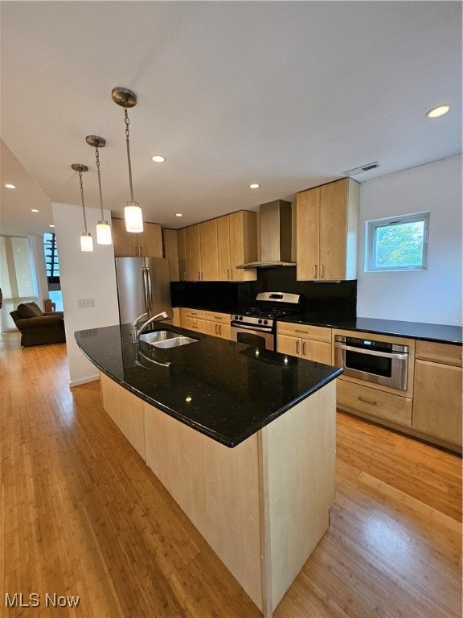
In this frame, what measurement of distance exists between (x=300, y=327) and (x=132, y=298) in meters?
2.60

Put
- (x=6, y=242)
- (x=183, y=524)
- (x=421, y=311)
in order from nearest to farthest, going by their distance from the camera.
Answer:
(x=183, y=524)
(x=421, y=311)
(x=6, y=242)

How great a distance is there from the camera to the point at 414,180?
246cm

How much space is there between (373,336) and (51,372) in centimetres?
464

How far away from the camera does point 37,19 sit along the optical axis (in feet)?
3.09

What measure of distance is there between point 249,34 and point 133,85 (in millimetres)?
621

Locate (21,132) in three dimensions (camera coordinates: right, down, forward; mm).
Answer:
(-1382, -1160, 1652)

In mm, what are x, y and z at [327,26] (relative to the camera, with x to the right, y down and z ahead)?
(381, -1119, 998)

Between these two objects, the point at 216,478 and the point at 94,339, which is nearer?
the point at 216,478

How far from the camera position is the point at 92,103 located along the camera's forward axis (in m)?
1.38

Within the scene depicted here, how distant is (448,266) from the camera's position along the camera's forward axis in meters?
2.32

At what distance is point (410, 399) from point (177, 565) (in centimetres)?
210

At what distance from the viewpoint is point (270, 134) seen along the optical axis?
5.78 ft

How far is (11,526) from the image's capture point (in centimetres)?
153

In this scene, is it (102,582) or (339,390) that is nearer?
(102,582)

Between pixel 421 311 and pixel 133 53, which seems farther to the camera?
pixel 421 311

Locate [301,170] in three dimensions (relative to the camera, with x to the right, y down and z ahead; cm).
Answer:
(68, -133, 242)

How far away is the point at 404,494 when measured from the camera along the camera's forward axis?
5.50ft

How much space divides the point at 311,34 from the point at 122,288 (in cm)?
355

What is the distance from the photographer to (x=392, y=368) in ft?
7.29

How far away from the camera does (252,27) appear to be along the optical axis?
0.99m

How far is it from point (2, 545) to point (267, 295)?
344 cm

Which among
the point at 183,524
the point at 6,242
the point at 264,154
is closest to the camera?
the point at 183,524
